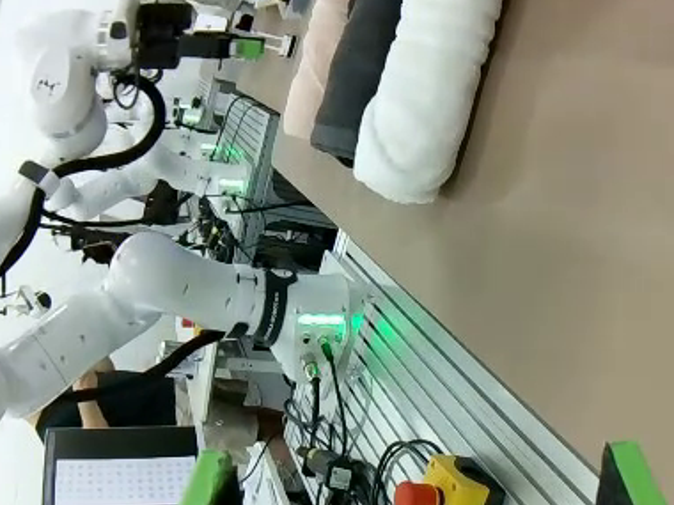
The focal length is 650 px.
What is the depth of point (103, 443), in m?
1.27
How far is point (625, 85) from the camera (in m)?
0.38
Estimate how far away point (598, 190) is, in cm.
39.1
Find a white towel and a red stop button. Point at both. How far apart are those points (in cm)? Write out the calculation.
White towel: at (433, 82), depth ≈ 49.4 cm
Red stop button: at (430, 498), depth ≈ 65.5 cm
Gap in the image plane ≈ 37.9 cm
Depth gap = 65.5 - 49.4 = 16.1 cm
Distance = √(gap in the image plane² + depth gap²) = √(37.9² + 16.1²) = 41.2 cm
